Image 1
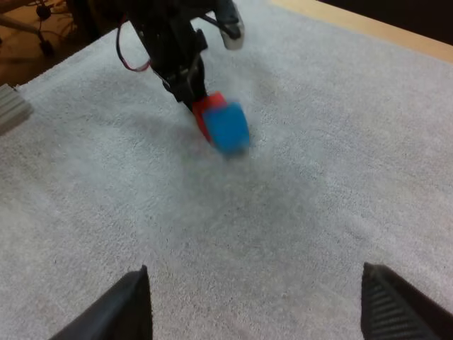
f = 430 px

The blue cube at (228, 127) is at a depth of 48.5 cm.
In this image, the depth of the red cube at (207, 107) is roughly 50.5 cm.
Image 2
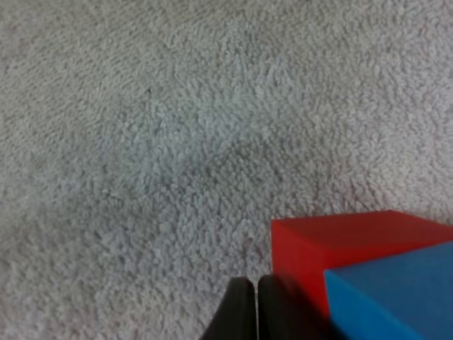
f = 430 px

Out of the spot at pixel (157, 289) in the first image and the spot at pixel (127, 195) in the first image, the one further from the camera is the spot at pixel (127, 195) in the first image.
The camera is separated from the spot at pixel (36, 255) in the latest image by 14.5 cm.
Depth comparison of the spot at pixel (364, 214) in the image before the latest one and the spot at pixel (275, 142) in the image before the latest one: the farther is the spot at pixel (275, 142) in the image before the latest one.
